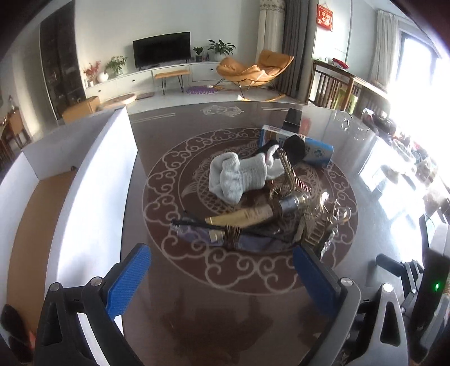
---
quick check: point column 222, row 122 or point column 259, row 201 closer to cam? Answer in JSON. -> {"result": "point column 259, row 201"}
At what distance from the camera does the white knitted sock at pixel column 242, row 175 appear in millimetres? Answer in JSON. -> {"result_mm": 225}
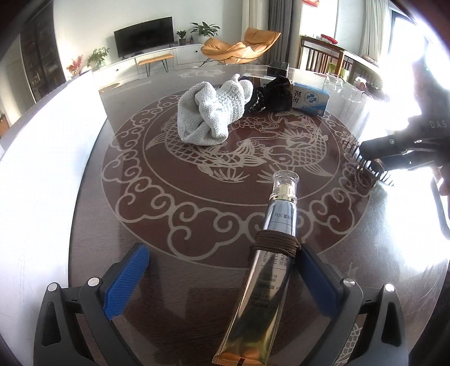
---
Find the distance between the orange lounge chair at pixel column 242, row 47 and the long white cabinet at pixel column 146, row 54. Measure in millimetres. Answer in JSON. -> {"result_mm": 1488}
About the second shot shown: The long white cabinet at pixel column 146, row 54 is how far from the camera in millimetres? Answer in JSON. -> {"result_mm": 1734}
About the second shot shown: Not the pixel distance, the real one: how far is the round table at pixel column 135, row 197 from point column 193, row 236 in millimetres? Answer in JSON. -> {"result_mm": 66}
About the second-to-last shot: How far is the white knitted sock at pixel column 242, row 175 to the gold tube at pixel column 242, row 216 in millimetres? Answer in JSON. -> {"result_mm": 55}
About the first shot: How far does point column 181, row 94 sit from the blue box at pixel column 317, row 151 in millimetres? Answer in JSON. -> {"result_mm": 2293}
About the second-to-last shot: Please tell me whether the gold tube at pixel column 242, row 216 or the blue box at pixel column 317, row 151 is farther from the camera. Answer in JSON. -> {"result": "blue box"}
